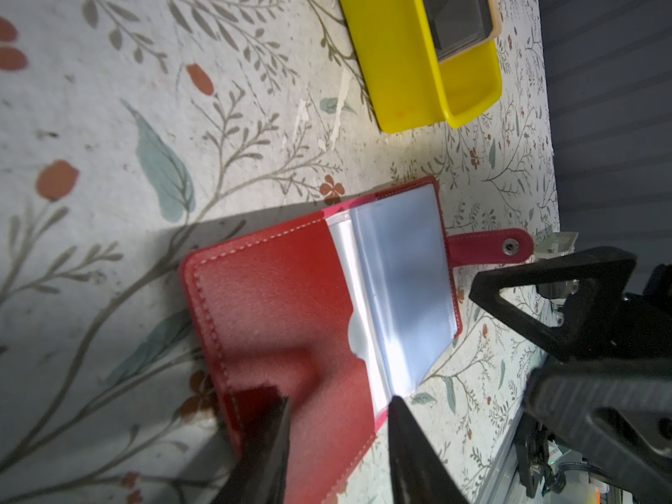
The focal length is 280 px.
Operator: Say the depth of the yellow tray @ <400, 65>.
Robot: Roughly 12.8 cm from the viewpoint.
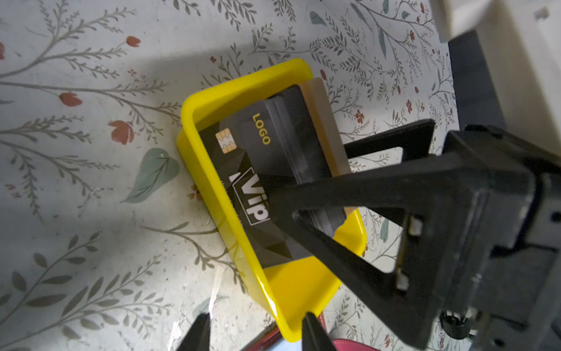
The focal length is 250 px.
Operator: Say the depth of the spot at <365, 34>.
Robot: Roughly 29.9 cm from the viewpoint.
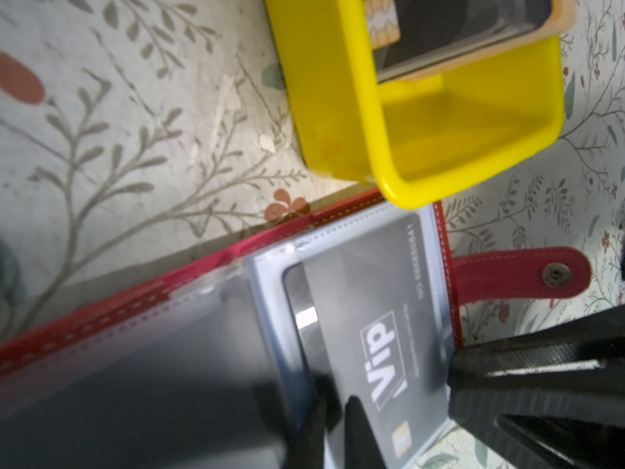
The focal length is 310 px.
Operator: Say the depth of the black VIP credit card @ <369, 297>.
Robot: Roughly 10.1 cm from the viewpoint.
